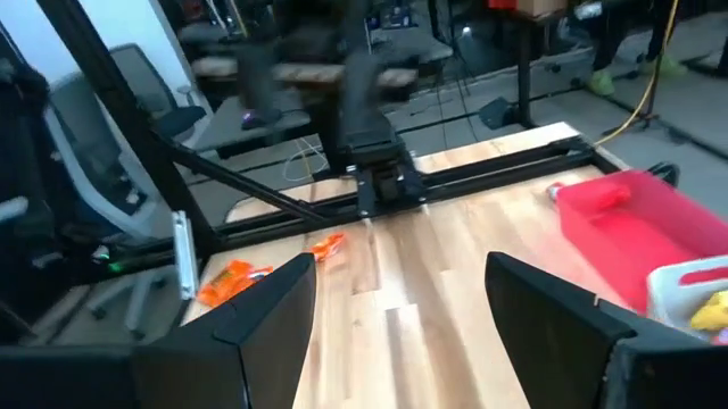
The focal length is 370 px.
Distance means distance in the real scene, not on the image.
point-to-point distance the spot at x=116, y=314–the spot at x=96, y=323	0.11 m
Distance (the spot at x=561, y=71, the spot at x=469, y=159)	3.04 m
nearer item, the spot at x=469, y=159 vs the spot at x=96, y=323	The spot at x=469, y=159
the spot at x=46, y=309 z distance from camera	2.01 m
